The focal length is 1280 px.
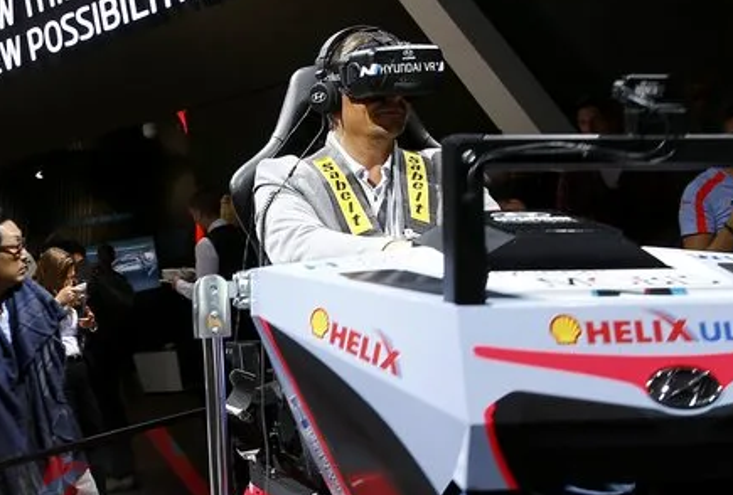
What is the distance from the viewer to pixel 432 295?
1.79 metres

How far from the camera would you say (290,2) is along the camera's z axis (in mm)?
4961

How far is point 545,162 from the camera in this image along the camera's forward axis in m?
1.78

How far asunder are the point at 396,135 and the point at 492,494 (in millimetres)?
1159

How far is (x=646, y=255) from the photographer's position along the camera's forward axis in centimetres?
205

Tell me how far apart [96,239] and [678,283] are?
12.7 ft

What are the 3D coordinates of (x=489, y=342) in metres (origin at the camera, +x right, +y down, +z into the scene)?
(0.16, 0.13, 1.68)

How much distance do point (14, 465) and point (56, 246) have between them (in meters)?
2.29

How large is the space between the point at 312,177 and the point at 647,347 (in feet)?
3.74

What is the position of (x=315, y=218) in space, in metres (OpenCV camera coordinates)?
(-0.10, -0.06, 2.65)

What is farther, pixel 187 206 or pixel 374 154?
pixel 187 206

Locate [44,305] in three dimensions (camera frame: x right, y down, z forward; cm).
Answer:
(-110, 20, 437)

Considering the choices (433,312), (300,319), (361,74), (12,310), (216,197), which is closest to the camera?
(433,312)

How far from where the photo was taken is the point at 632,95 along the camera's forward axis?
5.88 feet

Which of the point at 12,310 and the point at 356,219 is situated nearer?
the point at 356,219

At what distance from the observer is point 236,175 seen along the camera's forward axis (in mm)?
3065

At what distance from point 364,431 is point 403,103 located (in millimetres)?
998

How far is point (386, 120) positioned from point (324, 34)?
7.58 ft

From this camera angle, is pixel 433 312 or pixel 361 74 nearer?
pixel 433 312

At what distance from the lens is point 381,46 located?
8.42 ft

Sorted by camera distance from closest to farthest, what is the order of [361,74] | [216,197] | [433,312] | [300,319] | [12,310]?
[433,312] < [300,319] < [361,74] < [12,310] < [216,197]

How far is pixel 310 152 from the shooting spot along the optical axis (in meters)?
3.12

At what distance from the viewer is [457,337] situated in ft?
5.47
